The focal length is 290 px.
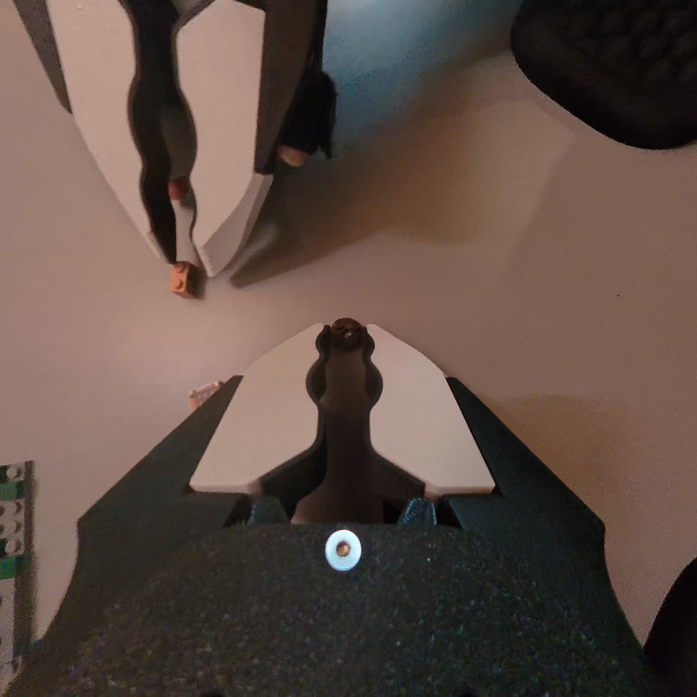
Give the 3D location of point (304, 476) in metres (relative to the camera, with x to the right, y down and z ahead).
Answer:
(-0.011, 0.031, 0.070)

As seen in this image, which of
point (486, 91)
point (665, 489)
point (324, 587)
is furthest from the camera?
point (486, 91)

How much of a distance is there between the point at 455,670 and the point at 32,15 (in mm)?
189

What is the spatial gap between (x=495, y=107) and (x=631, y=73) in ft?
0.201

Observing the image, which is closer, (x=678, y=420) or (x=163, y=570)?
(x=163, y=570)

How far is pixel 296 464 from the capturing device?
0.220 feet

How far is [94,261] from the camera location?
0.513 feet

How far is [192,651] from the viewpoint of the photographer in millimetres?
38

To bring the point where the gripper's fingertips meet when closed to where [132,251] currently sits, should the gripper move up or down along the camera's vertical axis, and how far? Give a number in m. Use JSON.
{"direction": "up", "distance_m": 0.043}

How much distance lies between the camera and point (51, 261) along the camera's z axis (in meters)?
0.157

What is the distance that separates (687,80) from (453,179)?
117 millimetres

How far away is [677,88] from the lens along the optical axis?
0.470 ft

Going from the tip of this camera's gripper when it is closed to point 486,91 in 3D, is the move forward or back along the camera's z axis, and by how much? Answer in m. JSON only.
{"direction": "forward", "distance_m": 0.021}

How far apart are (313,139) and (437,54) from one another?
121mm

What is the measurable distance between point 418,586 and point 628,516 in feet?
0.489

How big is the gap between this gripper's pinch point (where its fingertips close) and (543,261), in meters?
0.108

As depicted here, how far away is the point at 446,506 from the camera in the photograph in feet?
0.200

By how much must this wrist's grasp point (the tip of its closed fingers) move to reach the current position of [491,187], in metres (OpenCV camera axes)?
(0.078, -0.077, 0.013)

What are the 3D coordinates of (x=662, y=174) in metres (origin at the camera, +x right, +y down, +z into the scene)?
(0.166, -0.092, 0.154)

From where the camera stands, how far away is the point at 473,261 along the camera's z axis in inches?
5.95

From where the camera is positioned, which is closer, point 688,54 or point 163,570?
point 163,570

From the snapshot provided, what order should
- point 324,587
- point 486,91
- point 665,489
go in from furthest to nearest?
point 486,91, point 665,489, point 324,587

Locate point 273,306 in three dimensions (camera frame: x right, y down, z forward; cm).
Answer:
(-3.8, -2.2, 15.1)

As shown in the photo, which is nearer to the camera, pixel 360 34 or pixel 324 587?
pixel 324 587

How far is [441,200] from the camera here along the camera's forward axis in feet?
0.513

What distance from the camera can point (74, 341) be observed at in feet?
0.493
